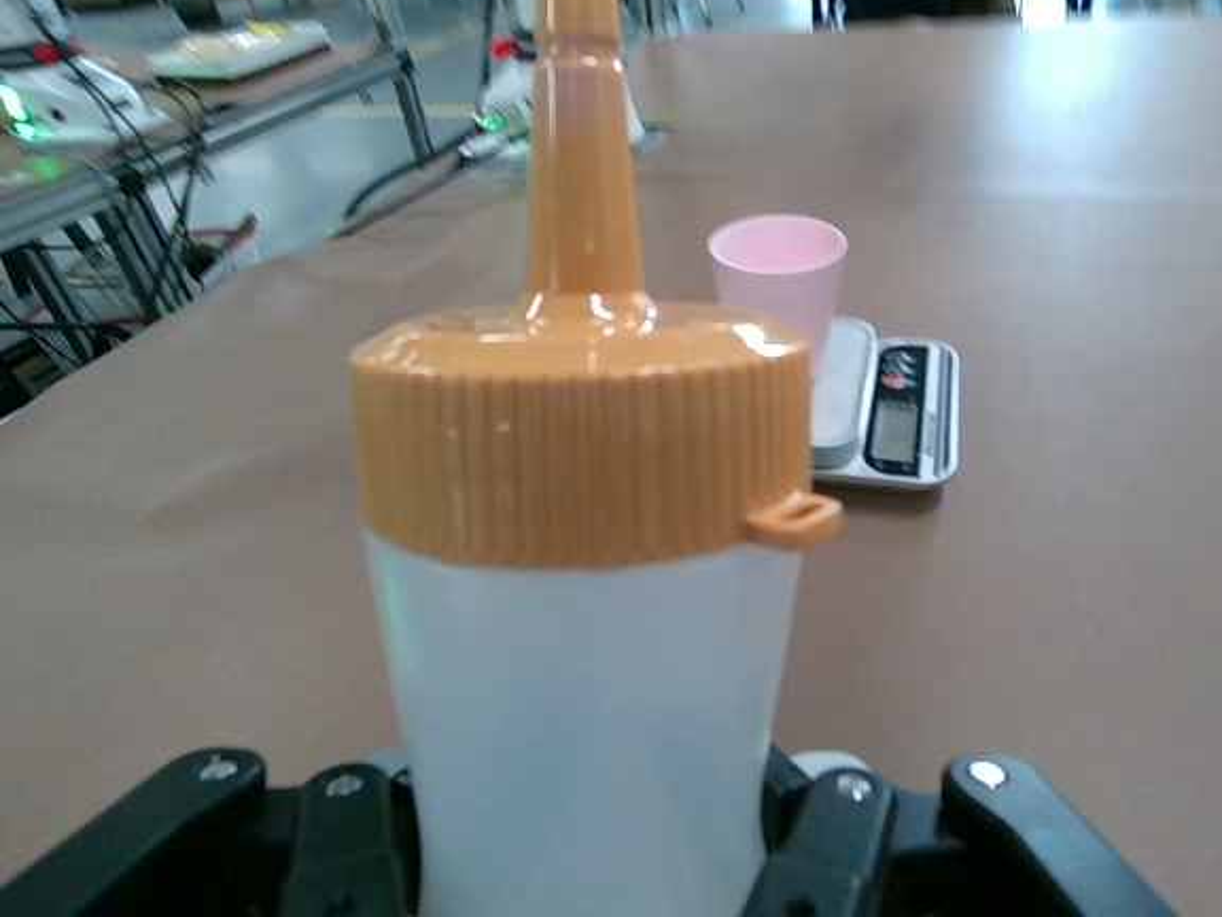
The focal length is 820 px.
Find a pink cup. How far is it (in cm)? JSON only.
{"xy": [790, 285], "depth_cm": 43.7}
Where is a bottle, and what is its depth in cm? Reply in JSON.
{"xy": [590, 508], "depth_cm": 7.3}
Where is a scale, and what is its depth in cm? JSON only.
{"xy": [883, 398], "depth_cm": 50.8}
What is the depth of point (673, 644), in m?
0.078
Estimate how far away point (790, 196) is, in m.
0.851
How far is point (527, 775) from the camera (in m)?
0.081
